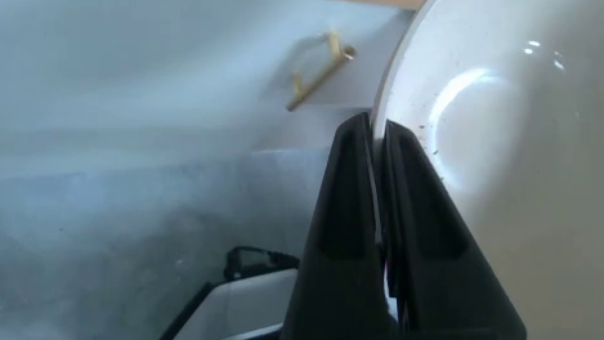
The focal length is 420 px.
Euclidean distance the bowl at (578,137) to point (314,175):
87.1cm.
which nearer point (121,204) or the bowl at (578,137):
The bowl at (578,137).
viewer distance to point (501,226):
17.1cm.
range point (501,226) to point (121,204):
82.2cm.
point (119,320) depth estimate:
85.2cm.
